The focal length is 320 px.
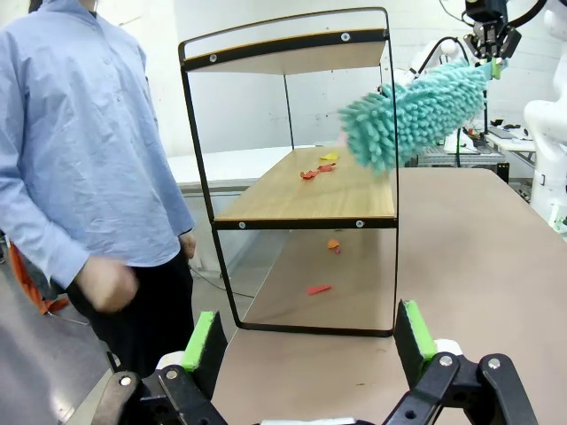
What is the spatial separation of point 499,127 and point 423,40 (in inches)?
50.60

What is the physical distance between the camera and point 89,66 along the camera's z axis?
1.387ft

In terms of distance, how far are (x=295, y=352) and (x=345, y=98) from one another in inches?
126.86

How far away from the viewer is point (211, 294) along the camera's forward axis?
1.96 metres

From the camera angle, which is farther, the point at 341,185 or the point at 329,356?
the point at 341,185

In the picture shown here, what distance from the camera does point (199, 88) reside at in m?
1.90

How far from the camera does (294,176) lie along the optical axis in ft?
1.56

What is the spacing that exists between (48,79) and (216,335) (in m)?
0.49

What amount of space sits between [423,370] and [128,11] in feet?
12.67

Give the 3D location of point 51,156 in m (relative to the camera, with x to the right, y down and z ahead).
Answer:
(-0.371, -0.113, 0.392)

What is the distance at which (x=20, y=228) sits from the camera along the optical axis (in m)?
0.35

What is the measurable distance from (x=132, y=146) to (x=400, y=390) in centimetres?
56.3

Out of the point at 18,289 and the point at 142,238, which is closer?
the point at 142,238

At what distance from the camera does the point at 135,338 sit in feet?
1.90

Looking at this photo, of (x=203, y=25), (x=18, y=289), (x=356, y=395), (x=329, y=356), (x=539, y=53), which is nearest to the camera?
(x=356, y=395)

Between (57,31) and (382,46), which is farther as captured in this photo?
(57,31)

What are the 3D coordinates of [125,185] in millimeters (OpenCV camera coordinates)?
(-291, -77, 510)

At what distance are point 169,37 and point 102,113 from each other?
5.049 ft

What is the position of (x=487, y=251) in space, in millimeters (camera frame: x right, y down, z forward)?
(355, 41, 500)

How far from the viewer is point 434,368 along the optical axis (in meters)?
0.09

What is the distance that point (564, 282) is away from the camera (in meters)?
0.37

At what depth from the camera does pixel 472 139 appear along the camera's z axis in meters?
1.96

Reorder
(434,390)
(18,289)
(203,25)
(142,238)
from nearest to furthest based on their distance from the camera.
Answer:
1. (434,390)
2. (142,238)
3. (203,25)
4. (18,289)
